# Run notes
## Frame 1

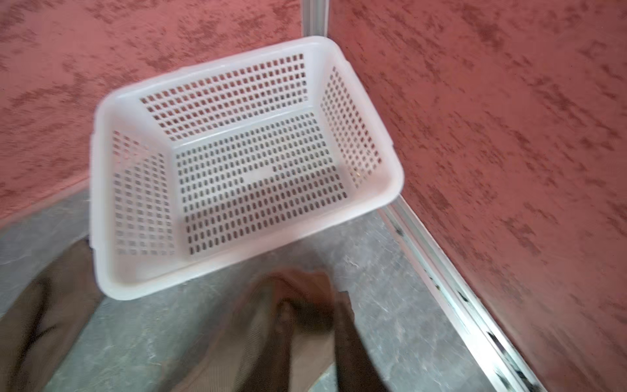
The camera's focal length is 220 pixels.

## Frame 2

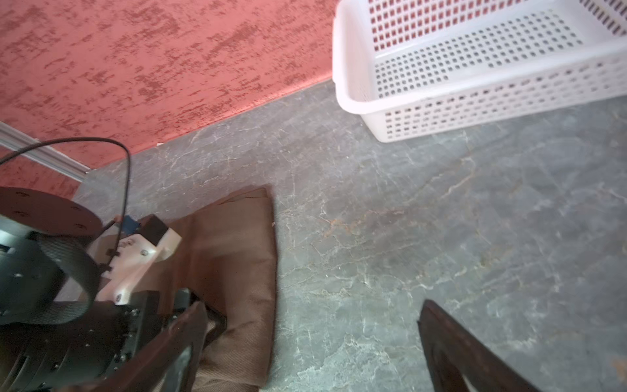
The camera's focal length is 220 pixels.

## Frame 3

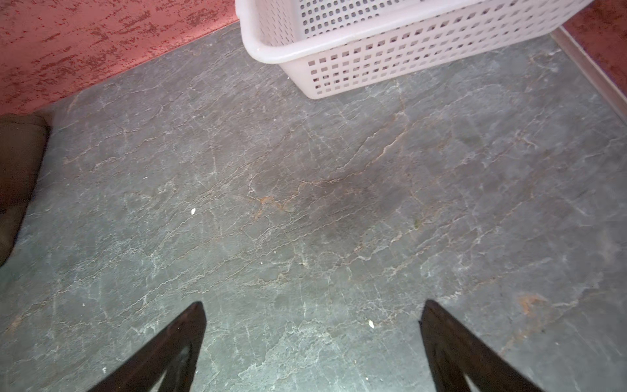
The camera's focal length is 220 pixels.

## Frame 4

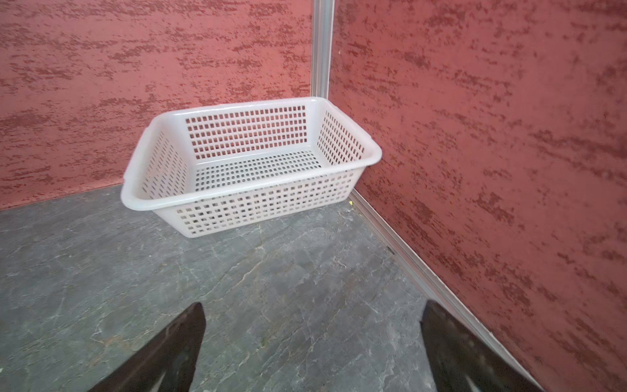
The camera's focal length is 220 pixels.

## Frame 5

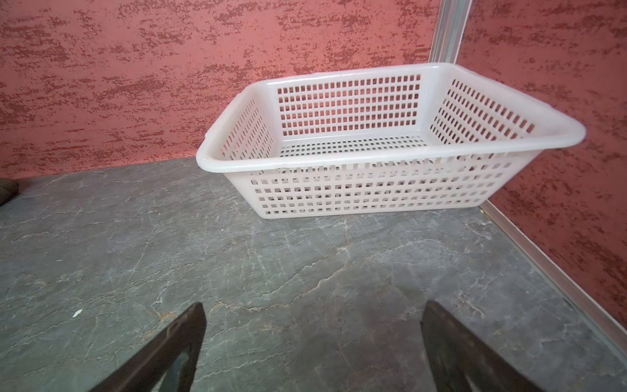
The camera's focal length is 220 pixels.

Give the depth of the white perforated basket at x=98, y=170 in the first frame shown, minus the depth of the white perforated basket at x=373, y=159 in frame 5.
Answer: 7.9 cm
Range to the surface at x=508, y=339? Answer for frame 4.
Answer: 28.0 cm
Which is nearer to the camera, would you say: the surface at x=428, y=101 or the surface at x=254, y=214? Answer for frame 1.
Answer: the surface at x=428, y=101
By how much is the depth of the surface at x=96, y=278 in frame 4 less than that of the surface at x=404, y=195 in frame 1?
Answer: 11.9 cm
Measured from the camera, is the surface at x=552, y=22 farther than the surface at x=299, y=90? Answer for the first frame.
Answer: no
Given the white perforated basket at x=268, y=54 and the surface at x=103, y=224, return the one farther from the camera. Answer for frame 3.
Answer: the surface at x=103, y=224
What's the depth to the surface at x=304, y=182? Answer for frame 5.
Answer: 21.8 cm
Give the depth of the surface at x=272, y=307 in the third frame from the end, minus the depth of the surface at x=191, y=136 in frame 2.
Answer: -32.5 cm
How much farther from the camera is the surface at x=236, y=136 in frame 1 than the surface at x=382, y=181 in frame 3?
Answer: 16.3 cm
